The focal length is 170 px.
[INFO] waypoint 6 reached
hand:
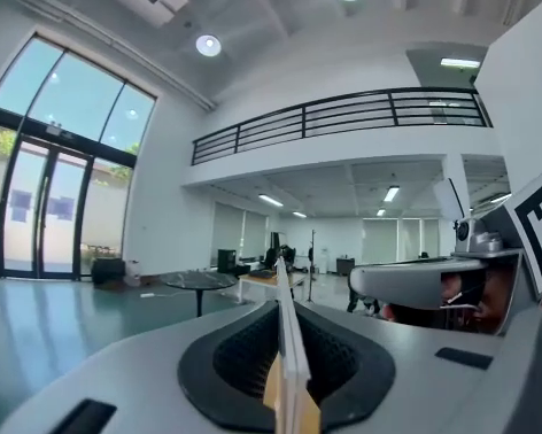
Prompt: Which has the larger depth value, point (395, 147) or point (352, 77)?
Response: point (352, 77)

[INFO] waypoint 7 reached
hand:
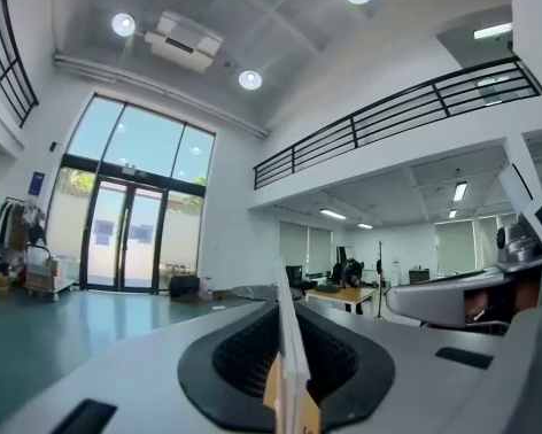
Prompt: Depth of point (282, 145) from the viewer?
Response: ~13.5 feet

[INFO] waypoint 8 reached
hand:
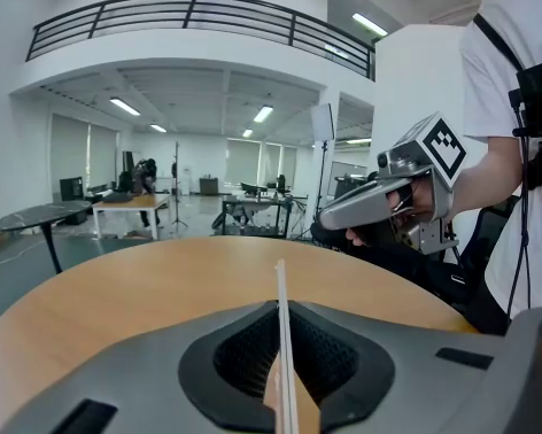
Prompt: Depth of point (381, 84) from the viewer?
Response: ~6.6 feet

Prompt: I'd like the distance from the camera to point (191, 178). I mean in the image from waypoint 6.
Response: ~12.3 feet

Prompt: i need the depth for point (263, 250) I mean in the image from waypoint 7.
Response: ~15.4 feet

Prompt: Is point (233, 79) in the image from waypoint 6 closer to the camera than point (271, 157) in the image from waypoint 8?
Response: yes

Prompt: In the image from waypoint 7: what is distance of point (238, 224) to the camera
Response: ~14.2 feet

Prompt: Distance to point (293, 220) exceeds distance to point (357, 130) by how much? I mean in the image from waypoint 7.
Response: ~10.2 feet

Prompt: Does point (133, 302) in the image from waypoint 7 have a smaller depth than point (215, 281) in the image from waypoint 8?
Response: no

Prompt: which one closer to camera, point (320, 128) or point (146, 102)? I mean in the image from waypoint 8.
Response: point (320, 128)

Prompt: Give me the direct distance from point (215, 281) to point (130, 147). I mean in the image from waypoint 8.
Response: ~22.7 feet

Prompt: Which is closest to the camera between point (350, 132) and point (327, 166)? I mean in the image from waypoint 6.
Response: point (350, 132)

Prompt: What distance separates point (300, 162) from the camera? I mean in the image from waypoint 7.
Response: ~11.5 feet

